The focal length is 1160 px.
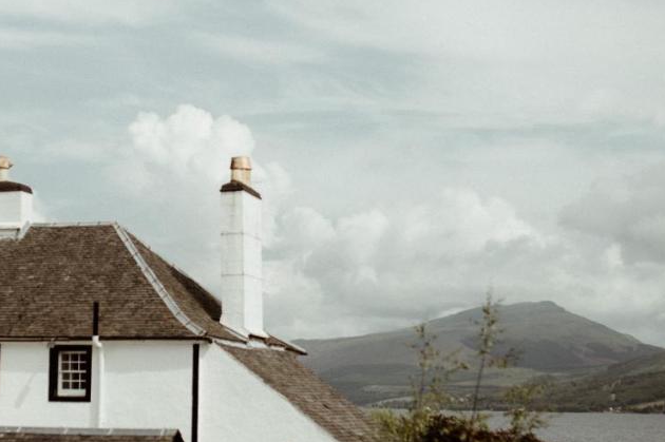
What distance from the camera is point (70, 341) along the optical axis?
30113 millimetres

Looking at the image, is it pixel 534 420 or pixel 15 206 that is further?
pixel 15 206

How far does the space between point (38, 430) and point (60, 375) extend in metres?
10.9

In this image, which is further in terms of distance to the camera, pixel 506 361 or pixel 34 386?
pixel 34 386

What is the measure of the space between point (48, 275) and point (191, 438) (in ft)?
21.2

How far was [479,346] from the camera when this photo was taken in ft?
48.4

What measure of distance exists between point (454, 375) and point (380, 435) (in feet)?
4.29

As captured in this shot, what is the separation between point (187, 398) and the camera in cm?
2958

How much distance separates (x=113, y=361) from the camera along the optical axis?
98.7 feet

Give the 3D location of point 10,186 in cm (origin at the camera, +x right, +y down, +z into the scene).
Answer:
(-947, -102, 3353)

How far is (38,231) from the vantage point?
33416mm

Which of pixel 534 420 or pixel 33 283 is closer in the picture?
pixel 534 420

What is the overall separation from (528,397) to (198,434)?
16.6 metres

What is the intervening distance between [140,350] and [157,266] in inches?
155

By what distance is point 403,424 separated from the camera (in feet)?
45.6

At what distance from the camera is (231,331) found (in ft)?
106

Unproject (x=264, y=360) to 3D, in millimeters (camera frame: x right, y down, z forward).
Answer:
(-1878, 3837, 31949)

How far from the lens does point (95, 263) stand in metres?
32.1

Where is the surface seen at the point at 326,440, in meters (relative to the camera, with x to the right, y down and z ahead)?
(-0.15, 5.43, 28.84)

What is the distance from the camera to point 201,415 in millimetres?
29632

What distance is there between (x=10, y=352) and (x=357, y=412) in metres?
10.3
